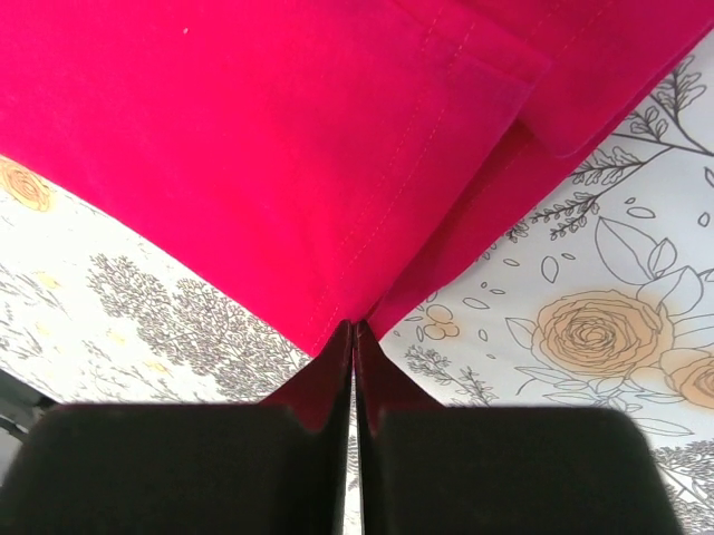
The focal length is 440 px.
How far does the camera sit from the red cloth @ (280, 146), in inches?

5.2

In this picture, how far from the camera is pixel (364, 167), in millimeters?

127

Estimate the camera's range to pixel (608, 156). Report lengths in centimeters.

10.8

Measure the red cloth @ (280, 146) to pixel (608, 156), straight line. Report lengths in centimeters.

9.0

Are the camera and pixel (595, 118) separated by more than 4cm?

yes

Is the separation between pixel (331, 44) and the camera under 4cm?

no

